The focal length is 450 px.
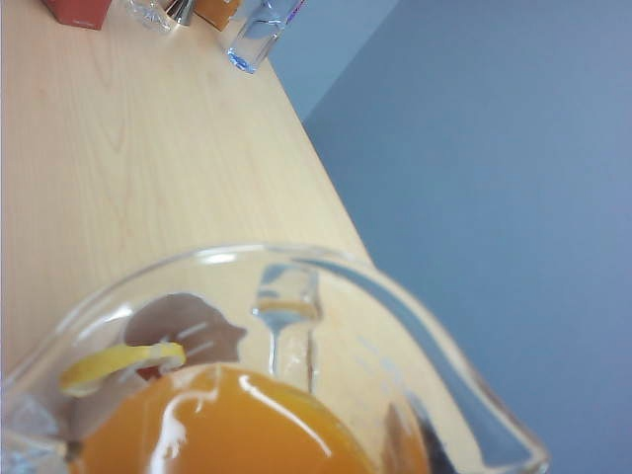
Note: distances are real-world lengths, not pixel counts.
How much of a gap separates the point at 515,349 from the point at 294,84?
150.0 cm

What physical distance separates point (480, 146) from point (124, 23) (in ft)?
4.206

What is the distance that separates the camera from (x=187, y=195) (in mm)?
511

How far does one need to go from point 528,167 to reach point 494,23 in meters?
0.569

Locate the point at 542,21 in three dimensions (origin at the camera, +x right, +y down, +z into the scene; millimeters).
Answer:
(735, -713, 1499)

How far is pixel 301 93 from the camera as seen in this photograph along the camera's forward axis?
2213mm

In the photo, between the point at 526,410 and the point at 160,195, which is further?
the point at 526,410

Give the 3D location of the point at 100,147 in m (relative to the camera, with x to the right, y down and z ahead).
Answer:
(-0.231, -0.092, 0.470)

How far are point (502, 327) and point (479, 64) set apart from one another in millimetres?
945

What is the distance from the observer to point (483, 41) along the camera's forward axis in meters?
1.658

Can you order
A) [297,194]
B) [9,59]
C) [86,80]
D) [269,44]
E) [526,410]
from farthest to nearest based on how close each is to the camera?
[526,410]
[269,44]
[297,194]
[86,80]
[9,59]

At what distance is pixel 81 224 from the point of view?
39.7 cm

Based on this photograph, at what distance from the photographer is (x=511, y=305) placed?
4.822ft

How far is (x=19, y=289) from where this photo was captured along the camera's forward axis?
0.328 metres

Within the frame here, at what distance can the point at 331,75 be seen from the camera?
7.194 feet

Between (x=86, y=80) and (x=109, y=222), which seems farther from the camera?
(x=86, y=80)

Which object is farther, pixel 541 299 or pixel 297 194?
pixel 541 299

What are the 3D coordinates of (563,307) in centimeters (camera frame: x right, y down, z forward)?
(72.4, 21.6, 135.3)

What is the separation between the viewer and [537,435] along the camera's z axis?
131.3cm

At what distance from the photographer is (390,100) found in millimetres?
1962

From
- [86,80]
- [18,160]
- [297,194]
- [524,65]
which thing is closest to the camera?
[18,160]

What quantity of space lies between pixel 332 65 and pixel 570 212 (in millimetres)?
1281

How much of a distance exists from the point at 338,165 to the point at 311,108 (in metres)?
0.378
